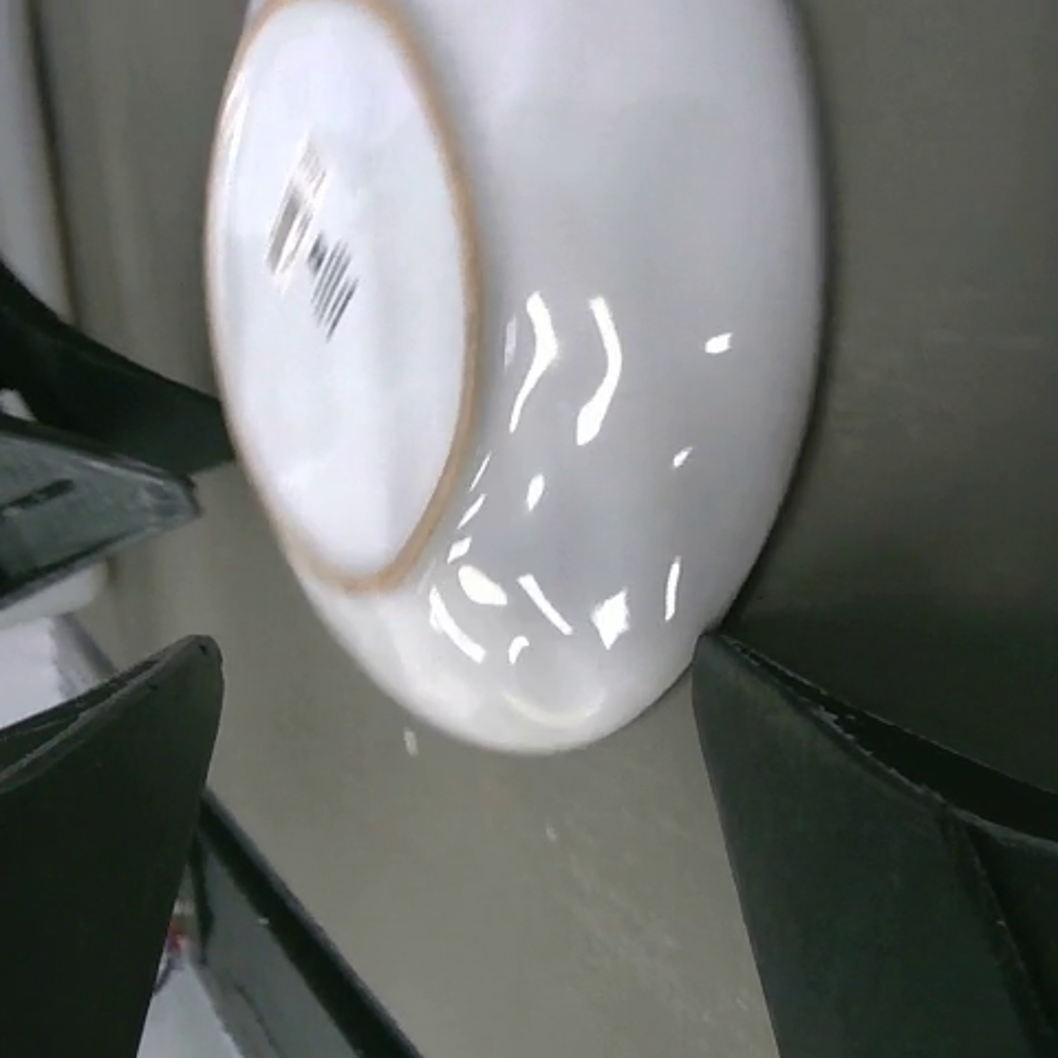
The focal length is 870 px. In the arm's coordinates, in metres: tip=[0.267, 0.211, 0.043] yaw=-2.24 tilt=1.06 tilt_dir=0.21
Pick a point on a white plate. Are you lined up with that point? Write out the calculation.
White plate: pixel (512, 230)
Where the gripper would land if lowered straight down: (499, 641)
Error right in the image ≈ 0.000 m
Error up in the image ≈ 0.069 m
Image right, in the arm's axes = (cos(yaw), sin(yaw)) = (cos(-2.24), sin(-2.24)) = (-0.620, -0.784)
Image up, in the arm's axes = (-sin(yaw), cos(yaw)) = (0.784, -0.620)
Move = error right · image right + error up · image up = 0.000 · (-0.620, -0.784) + 0.069 · (0.784, -0.620) = (0.054, -0.043) m
New position = tip + move = (0.267, 0.211) + (0.054, -0.043) = (0.321, 0.168) m
Distance to move = √(0.054² + (-0.043)²) = 0.069 m
Lined up (within 0.02 m)? 0.069 ≥ 0.02, so no
